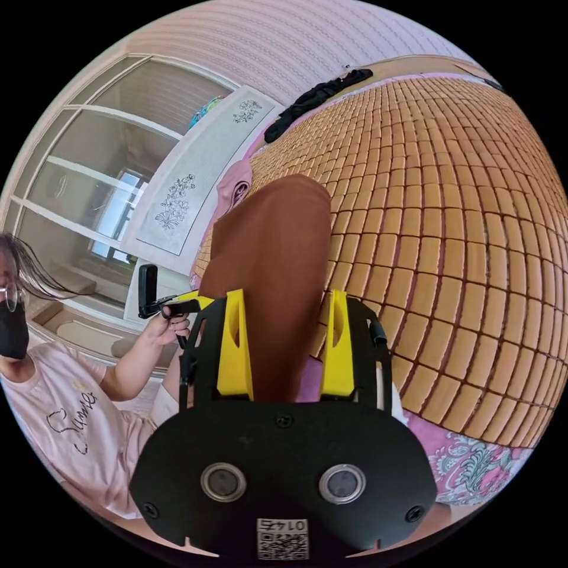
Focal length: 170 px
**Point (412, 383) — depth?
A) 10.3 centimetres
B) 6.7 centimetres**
A

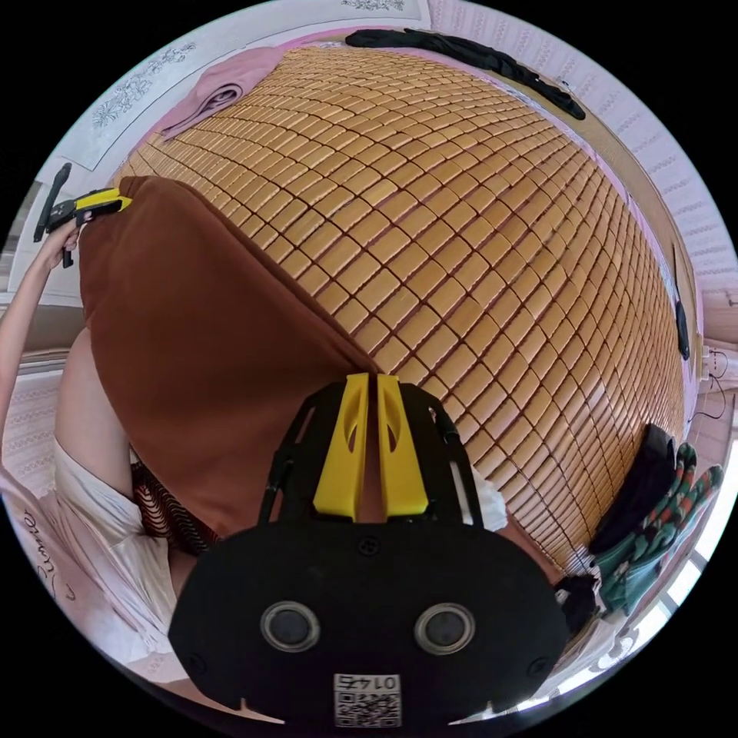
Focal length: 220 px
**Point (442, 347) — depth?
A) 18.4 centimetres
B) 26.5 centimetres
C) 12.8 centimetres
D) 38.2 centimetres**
A

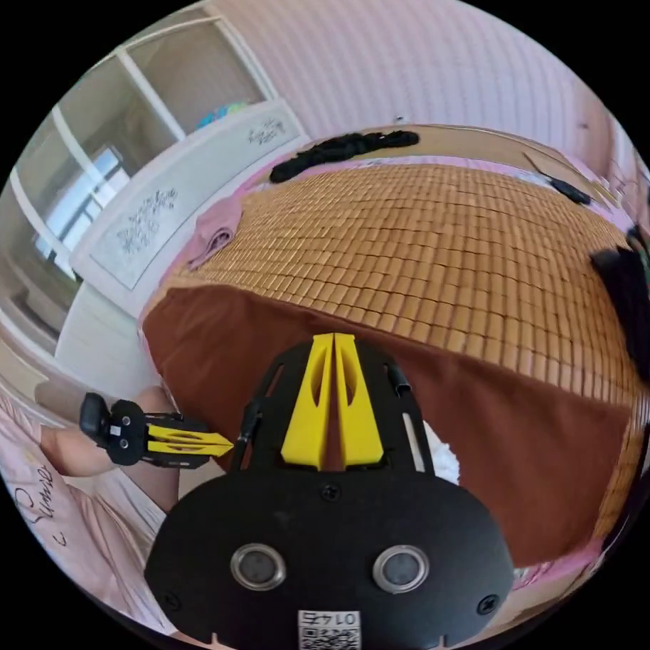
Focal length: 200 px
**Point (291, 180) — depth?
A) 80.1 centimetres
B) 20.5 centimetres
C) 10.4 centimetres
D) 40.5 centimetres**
A

